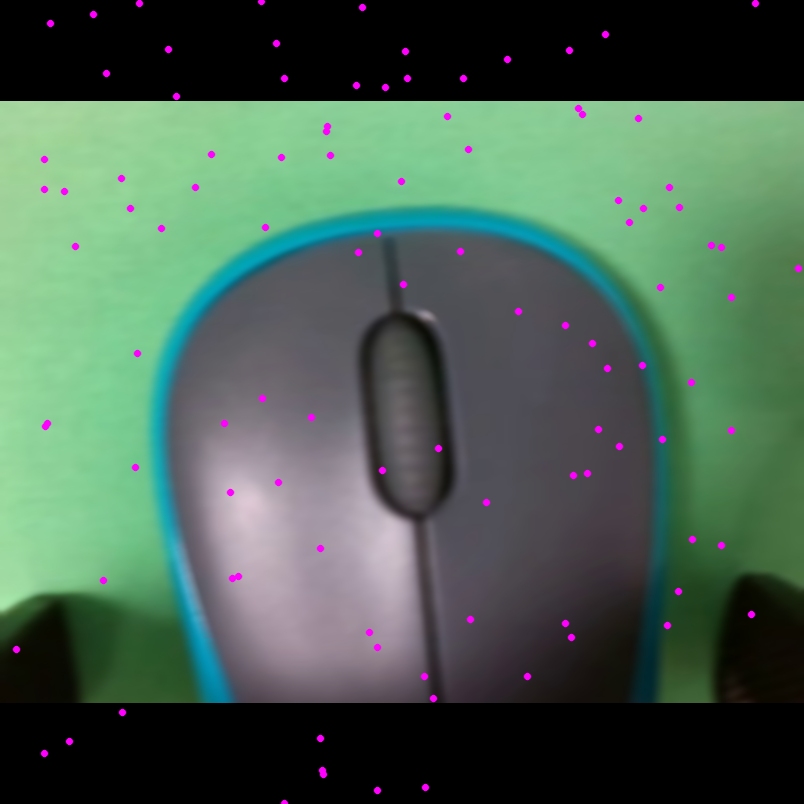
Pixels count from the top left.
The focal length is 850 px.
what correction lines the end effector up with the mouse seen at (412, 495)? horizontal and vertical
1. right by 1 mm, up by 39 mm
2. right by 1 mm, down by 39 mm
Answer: 1
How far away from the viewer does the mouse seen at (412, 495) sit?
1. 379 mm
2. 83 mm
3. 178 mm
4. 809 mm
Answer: 2
